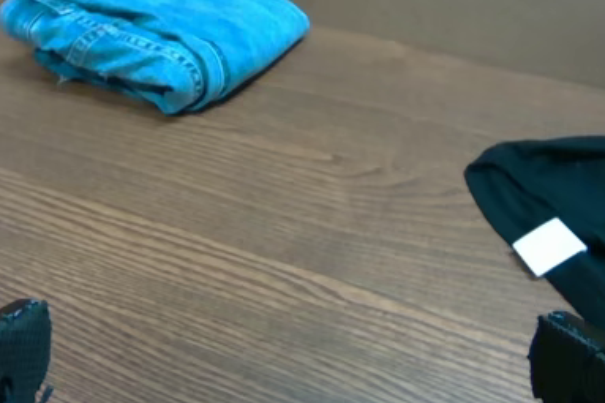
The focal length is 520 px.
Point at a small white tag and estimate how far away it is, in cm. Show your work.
Pixel: (548, 245)
Endpoints: (523, 261), (572, 232)
Size in pixels = sqrt((572 - 523)**2 + (261 - 232)**2) = 57 px
Actual size ~ 3.7 cm
Distance from the camera = focal length * actual size / size in pixels = 520 * 3.7 / 57 = 33.8 cm
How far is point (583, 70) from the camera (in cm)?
56.6
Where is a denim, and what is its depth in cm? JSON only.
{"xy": [158, 29], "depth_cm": 42.5}
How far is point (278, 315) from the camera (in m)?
0.28
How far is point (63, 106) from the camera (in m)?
0.43
